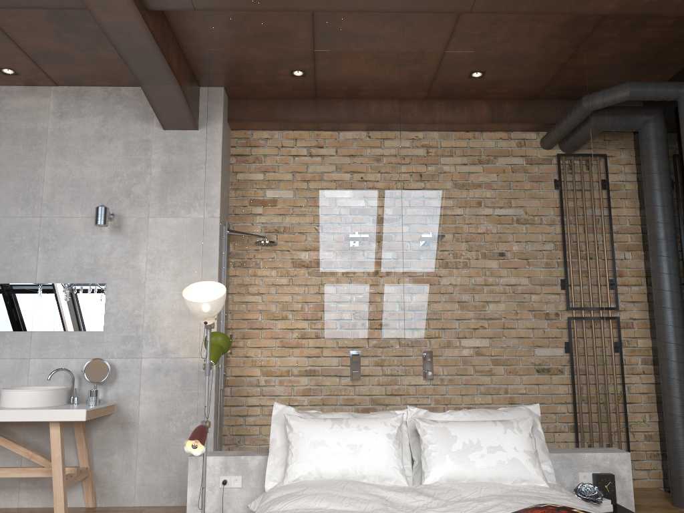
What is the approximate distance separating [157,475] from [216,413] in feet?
3.22

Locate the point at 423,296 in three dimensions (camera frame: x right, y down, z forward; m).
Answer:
(0.57, 0.28, 4.14)

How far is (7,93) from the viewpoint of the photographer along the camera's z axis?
4960 millimetres

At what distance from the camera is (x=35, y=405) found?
13.6ft

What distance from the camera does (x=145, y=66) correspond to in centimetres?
403

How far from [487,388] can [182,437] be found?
2327mm

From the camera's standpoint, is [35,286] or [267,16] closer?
[267,16]

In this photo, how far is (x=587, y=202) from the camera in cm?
428

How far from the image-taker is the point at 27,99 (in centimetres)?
496

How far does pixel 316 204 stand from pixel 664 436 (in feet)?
11.6

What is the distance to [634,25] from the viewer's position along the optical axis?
410 centimetres

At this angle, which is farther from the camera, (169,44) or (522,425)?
(169,44)

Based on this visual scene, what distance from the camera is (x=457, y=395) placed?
4039mm

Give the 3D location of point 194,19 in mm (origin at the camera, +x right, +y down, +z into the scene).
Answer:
(-999, -1603, 3998)

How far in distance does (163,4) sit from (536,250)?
9.53 feet

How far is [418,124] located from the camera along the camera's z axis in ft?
14.2

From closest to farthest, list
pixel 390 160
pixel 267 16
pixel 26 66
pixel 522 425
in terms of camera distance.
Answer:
pixel 522 425 < pixel 267 16 < pixel 390 160 < pixel 26 66

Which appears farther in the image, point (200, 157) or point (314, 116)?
point (200, 157)

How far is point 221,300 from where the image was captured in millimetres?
3533

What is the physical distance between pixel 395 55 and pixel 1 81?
3251 mm

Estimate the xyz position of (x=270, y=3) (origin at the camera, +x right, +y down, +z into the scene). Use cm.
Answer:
(-42, -147, 344)

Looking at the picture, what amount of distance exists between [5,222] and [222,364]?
2.28 meters

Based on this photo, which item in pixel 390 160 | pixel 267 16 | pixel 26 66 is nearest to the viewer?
pixel 267 16
